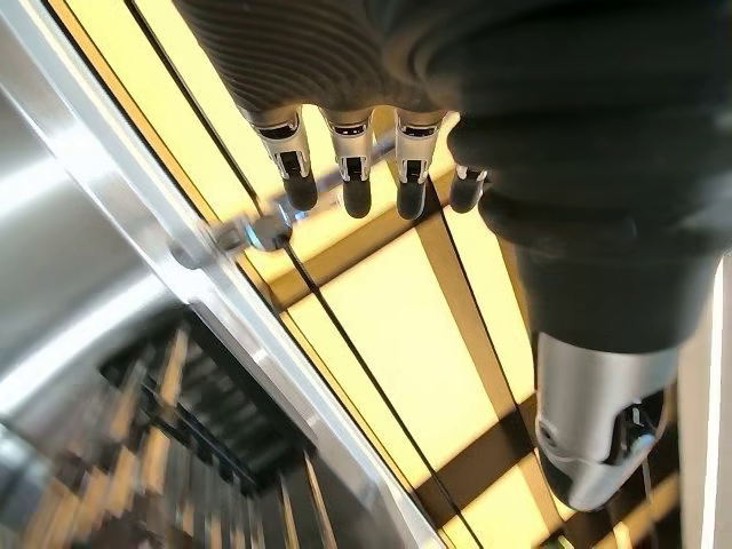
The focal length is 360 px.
- depth to the surface at 581,349: 7.2 cm
- Euclidean the surface at 709,291–the surface at 639,451: 4.2 cm
- the surface at 337,39 depth value: 6.4 cm
- camera depth of the surface at 709,291: 6.3 cm
- the surface at 337,39–the surface at 355,24 distance: 0.5 cm
- the surface at 355,24 range from camera: 6.0 cm
